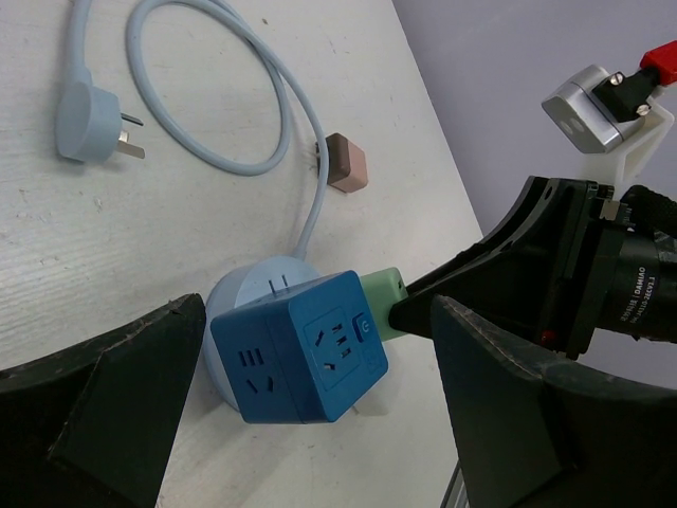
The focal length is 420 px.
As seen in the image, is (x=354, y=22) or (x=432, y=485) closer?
(x=432, y=485)

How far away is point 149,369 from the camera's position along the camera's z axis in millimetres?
108

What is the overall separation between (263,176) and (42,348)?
190 mm

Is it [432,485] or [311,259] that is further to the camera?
[432,485]

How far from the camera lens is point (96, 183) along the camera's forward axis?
8.53 inches

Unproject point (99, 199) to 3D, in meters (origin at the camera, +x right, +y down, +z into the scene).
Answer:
(-0.121, -0.031, 0.216)

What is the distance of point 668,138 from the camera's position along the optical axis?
0.600 m

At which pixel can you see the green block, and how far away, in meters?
(383, 302), 0.251 meters

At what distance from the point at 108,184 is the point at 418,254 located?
359 mm

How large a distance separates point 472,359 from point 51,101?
231 mm

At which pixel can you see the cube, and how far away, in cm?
(302, 360), 18.1 cm

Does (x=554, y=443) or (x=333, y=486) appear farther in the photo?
(x=333, y=486)

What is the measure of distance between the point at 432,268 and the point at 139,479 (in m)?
0.454

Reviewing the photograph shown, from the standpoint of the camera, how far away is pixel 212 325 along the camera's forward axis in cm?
20.9

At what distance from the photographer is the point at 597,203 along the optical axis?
197mm

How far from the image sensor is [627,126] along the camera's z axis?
0.204 metres

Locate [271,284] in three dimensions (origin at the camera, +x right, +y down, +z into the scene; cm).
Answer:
(-3.7, 1.6, 25.6)

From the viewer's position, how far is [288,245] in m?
0.322

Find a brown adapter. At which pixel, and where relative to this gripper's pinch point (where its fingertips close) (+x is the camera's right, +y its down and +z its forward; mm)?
[346, 162], offset (19, -101, 219)

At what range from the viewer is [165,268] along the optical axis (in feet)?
0.772
